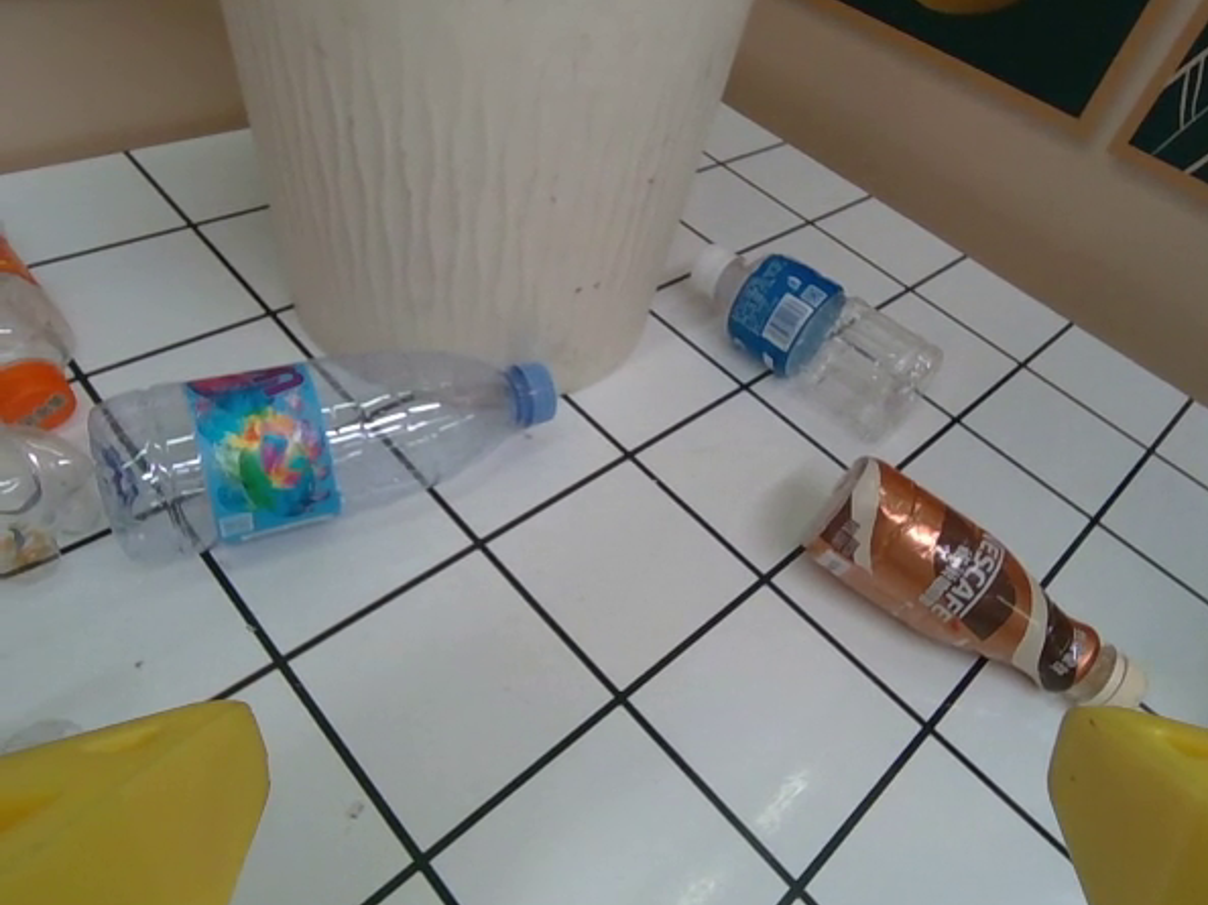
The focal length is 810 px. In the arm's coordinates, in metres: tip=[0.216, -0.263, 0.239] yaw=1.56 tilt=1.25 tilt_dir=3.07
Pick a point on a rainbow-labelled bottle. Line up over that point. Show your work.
Rainbow-labelled bottle: pixel (263, 448)
Spot straight below the gripper: below the picture
Gap right in the picture ≈ -0.125 m
Gap up in the picture ≈ 0.182 m
Picture right, in the arm's axes = (cos(yaw), sin(yaw)) = (cos(1.56), sin(1.56)) = (0.011, 1.000)
Picture up, in the arm's axes = (-sin(yaw), cos(yaw)) = (-1.000, 0.011)
Move = gap right × picture right + gap up × picture up = -0.125 × (0.011, 1.000) + 0.182 × (-1.000, 0.011) = (-0.183, -0.123) m
Goal = tip + move = (0.216, -0.263) + (-0.183, -0.123) = (0.033, -0.386) m
Distance to move = √((-0.183)² + (-0.123)²) = 0.220 m
Already lined up (within 0.02 m)? 0.220 ≥ 0.02, so no
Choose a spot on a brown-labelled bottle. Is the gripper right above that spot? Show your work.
Brown-labelled bottle: pixel (946, 572)
Spot straight below the gripper: below the picture
Gap right in the picture ≈ 0.170 m
Gap up in the picture ≈ 0.175 m
Picture right, in the arm's axes = (cos(yaw), sin(yaw)) = (cos(1.56), sin(1.56)) = (0.011, 1.000)
Picture up, in the arm's axes = (-sin(yaw), cos(yaw)) = (-1.000, 0.011)
Move = gap right × picture right + gap up × picture up = 0.170 × (0.011, 1.000) + 0.175 × (-1.000, 0.011) = (-0.173, 0.172) m
Goal = tip + move = (0.216, -0.263) + (-0.173, 0.172) = (0.043, -0.091) m
Distance to move = √((-0.173)² + 0.172²) = 0.244 m
Lined up (within 0.02 m)? 0.244 ≥ 0.02, so no
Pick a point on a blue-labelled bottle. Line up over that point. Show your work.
Blue-labelled bottle: pixel (804, 326)
Spot straight below the gripper: below the picture
Gap right in the picture ≈ 0.123 m
Gap up in the picture ≈ 0.339 m
Picture right, in the arm's axes = (cos(yaw), sin(yaw)) = (cos(1.56), sin(1.56)) = (0.011, 1.000)
Picture up, in the arm's axes = (-sin(yaw), cos(yaw)) = (-1.000, 0.011)
Move = gap right × picture right + gap up × picture up = 0.123 × (0.011, 1.000) + 0.339 × (-1.000, 0.011) = (-0.338, 0.127) m
Goal = tip + move = (0.216, -0.263) + (-0.338, 0.127) = (-0.122, -0.136) m
Distance to move = √((-0.338)² + 0.127²) = 0.361 m
Already lined up (within 0.02 m)? 0.361 ≥ 0.02, so no
